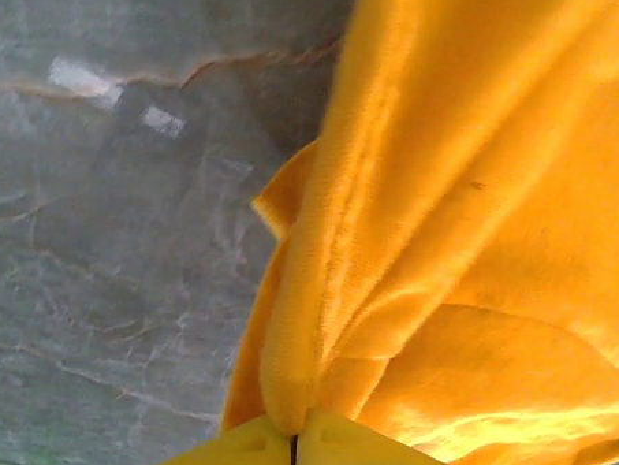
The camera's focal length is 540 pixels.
[INFO] distance from camera to the orange t-shirt at [521, 183] (m): 0.124
[INFO] distance from camera to the point at [399, 157] (m): 0.116
[INFO] distance from camera to the point at [409, 111] (m): 0.113
[INFO] distance from camera to the point at [545, 234] (m): 0.136
[INFO] distance from camera to the point at [335, 197] (m): 0.106
[INFO] distance from camera to the point at [554, 101] (m): 0.115
